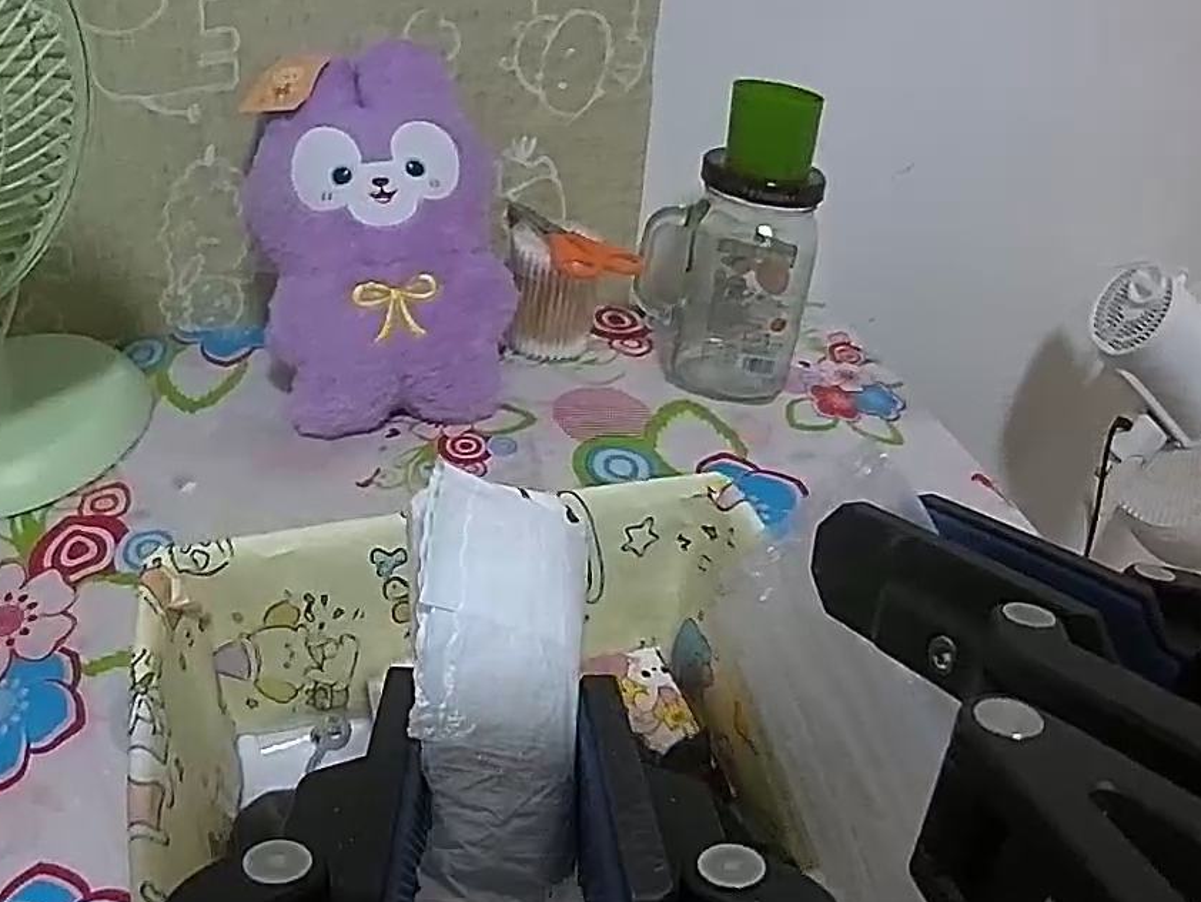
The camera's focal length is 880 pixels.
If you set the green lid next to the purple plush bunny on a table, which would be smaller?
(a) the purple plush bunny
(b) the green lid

(b)

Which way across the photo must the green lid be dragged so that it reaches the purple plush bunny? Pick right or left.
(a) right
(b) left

(b)

